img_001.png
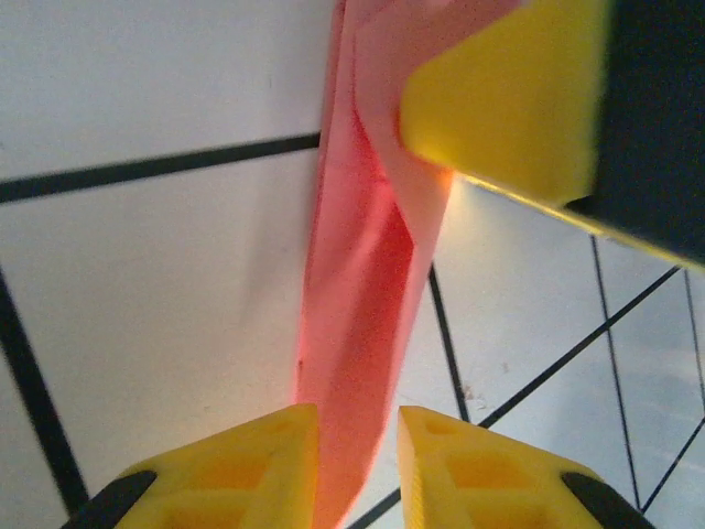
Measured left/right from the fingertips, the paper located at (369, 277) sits 0.003 meters right.
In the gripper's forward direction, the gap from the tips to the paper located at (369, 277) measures 0.031 meters.
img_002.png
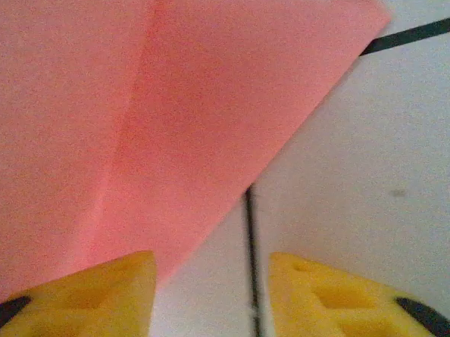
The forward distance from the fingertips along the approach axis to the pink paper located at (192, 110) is 0.043 meters.
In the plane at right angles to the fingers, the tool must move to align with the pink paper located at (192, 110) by 0.007 meters left and 0.037 meters up.
